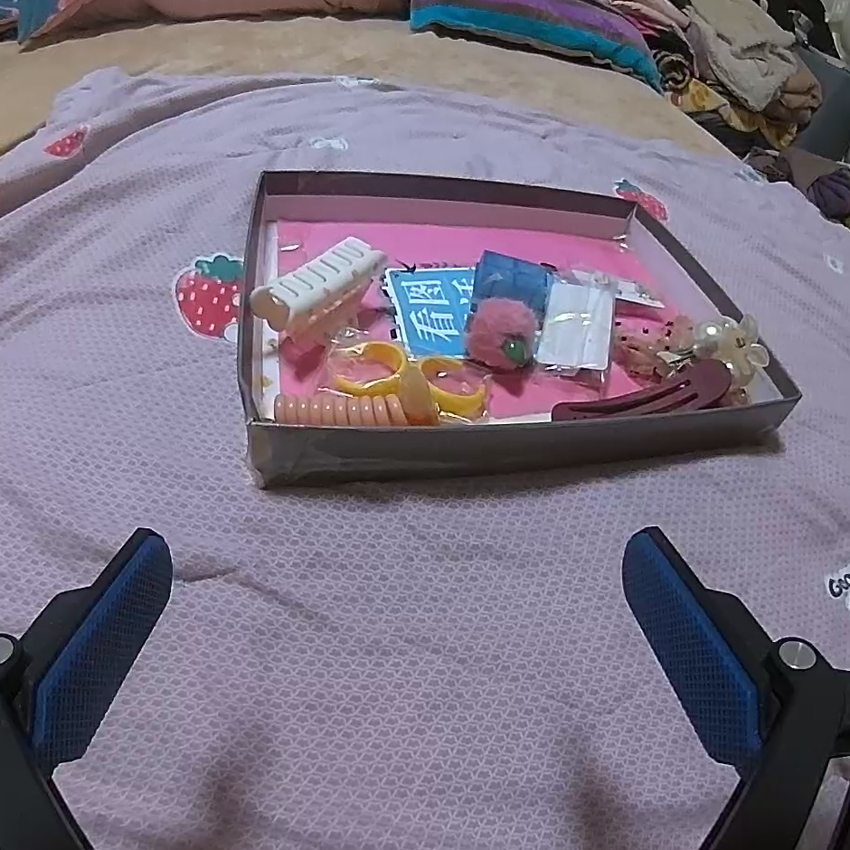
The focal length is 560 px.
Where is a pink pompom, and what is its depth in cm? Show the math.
Location: (502, 324)
Edge pixels: (496, 368), (504, 298)
Size in the image = sqrt((504 - 496)^2 + (368 - 298)^2) = 70 px
True size: about 3.6 cm
Depth = focal length * true size / size in the image = 560 * 3.6 / 70 = 28.8 cm
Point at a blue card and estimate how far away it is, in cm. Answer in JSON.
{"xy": [431, 298], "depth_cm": 32.8}
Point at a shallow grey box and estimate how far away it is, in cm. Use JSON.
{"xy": [286, 454], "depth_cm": 21.2}
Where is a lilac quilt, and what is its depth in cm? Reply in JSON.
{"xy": [396, 727], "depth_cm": 16.3}
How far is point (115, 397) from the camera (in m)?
0.244
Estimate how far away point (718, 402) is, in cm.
25.8
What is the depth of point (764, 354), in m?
0.271
